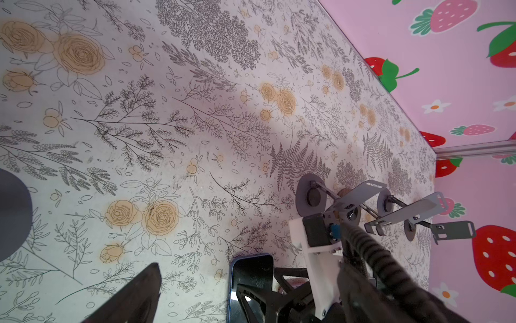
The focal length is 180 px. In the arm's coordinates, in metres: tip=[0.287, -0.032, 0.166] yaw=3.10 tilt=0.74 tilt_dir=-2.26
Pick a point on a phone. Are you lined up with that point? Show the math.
Phone: pixel (251, 269)
Where the gripper would land if lowered straight down: (187, 224)
Error right in the picture ≈ 0.094 m
Error up in the picture ≈ -0.070 m
Picture right, in the arm's axes = (cos(yaw), sin(yaw)) = (cos(3.10), sin(3.10)) = (-0.999, 0.042)
Picture up, in the arm's axes = (-sin(yaw), cos(yaw)) = (-0.042, -0.999)
Move = error right × picture right + error up × picture up = 0.094 × (-0.999, 0.042) + (-0.070) × (-0.042, -0.999) = (-0.091, 0.074) m
New position = tip + move = (0.287, -0.032) + (-0.091, 0.074) = (0.196, 0.042) m
Distance to move = √((-0.091)² + 0.074²) = 0.117 m
Lined up (within 0.02 m)? 0.117 ≥ 0.02, so no
